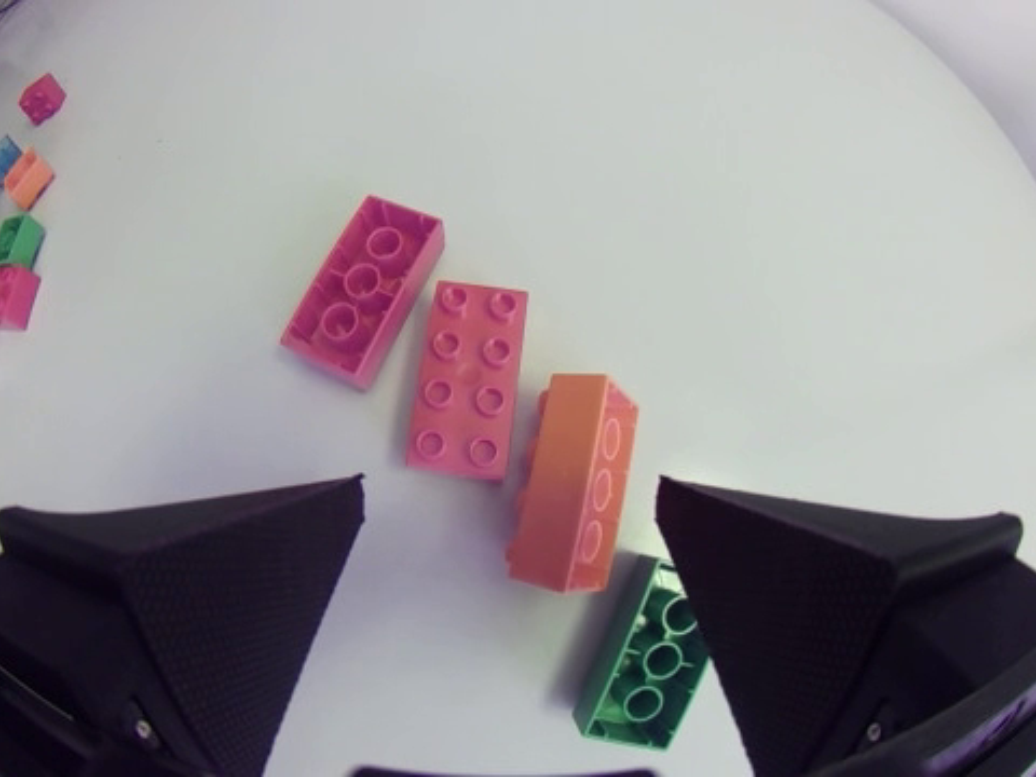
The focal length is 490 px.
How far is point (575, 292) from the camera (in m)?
0.18
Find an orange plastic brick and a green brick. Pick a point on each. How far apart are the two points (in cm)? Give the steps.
Orange plastic brick: at (570, 497), depth ≈ 12.5 cm
Green brick: at (648, 670), depth ≈ 13.0 cm
Gap across the image ≈ 6.8 cm
Depth gap = 13.0 - 12.5 = 0.5 cm
Total distance = √(gap across the image² + depth gap²) = √(6.8² + 0.5²) = 6.8 cm
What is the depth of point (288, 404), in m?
0.17
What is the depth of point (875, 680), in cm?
3.8
